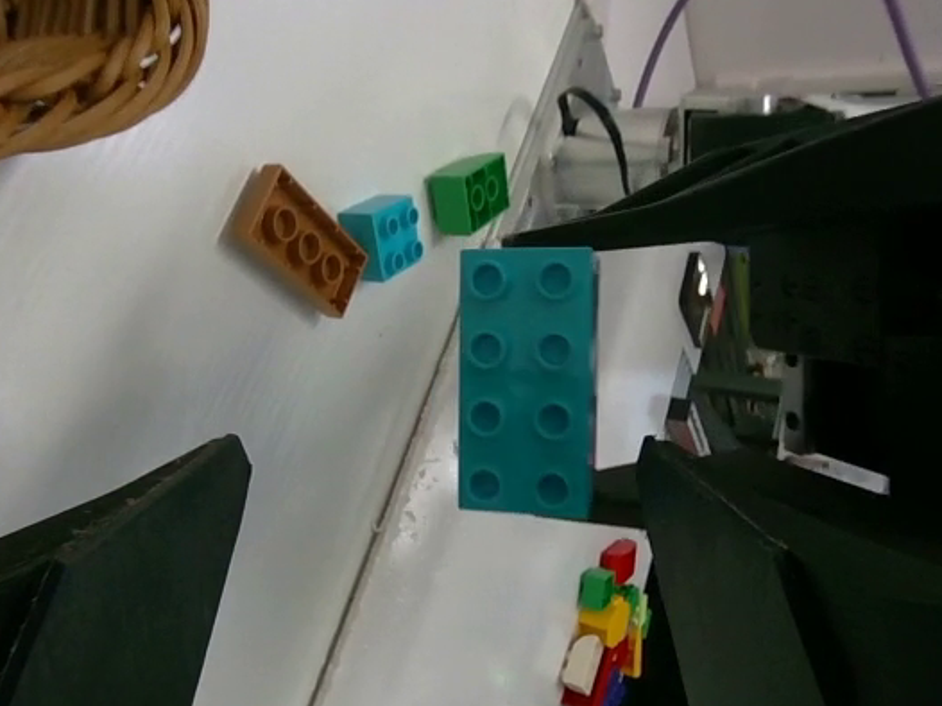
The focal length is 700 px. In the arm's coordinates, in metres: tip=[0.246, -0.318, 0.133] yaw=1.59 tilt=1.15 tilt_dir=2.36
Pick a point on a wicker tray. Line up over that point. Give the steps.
Wicker tray: pixel (36, 43)
Going straight down, the gripper lands at: (88, 391)
Error right in the image ≈ -0.027 m
Error up in the image ≈ 0.090 m
Image right, in the arm's axes = (cos(yaw), sin(yaw)) = (cos(1.59), sin(1.59)) = (-0.019, 1.000)
Image up, in the arm's axes = (-sin(yaw), cos(yaw)) = (-1.000, -0.019)
Move = error right · image right + error up · image up = -0.027 · (-0.019, 1.000) + 0.090 · (-1.000, -0.019) = (-0.089, -0.029) m
Target = tip + move = (0.246, -0.318) + (-0.089, -0.029) = (0.157, -0.347) m
Distance to move = √((-0.089)² + (-0.029)²) = 0.094 m
Already lined up (within 0.02 m)? 0.094 ≥ 0.02, so no
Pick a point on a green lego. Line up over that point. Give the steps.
Green lego: pixel (470, 187)
Going straight down, the gripper lands at: (88, 391)
Error right in the image ≈ 0.198 m
Error up in the image ≈ 0.072 m
Image right, in the arm's axes = (cos(yaw), sin(yaw)) = (cos(1.59), sin(1.59)) = (-0.019, 1.000)
Image up, in the arm's axes = (-sin(yaw), cos(yaw)) = (-1.000, -0.019)
Move = error right · image right + error up · image up = 0.198 · (-0.019, 1.000) + 0.072 · (-1.000, -0.019) = (-0.076, 0.197) m
Target = tip + move = (0.246, -0.318) + (-0.076, 0.197) = (0.170, -0.121) m
Distance to move = √((-0.076)² + 0.197²) = 0.211 m
Already lined up (within 0.02 m)? 0.211 ≥ 0.02, so no
